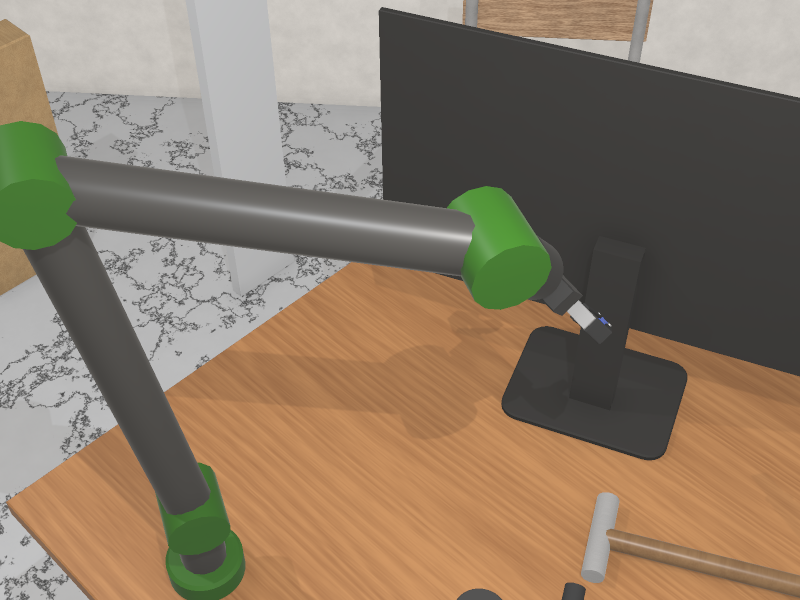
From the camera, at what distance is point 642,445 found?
1414 mm

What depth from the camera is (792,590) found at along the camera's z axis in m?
1.262

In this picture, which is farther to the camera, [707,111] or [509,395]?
[509,395]

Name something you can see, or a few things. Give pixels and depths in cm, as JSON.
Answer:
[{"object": "monitor", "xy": [617, 204], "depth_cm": 124.9}]

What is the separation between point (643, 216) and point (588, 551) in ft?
1.288

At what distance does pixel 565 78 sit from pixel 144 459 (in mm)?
578

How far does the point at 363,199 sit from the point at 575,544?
63.3cm

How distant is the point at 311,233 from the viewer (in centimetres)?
85.3

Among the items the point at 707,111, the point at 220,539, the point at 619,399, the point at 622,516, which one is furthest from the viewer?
the point at 619,399

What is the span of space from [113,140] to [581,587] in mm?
2586

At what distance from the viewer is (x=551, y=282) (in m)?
0.991

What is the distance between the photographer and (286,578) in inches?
51.10

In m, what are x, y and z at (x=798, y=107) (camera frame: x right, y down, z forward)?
(0.386, -0.187, 1.080)

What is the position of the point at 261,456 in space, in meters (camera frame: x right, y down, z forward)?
(-0.176, 0.199, 1.418)

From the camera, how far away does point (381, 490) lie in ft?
4.532

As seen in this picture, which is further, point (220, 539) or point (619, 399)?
point (619, 399)

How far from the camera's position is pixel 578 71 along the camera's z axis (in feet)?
3.771

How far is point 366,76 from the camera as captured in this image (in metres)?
3.409
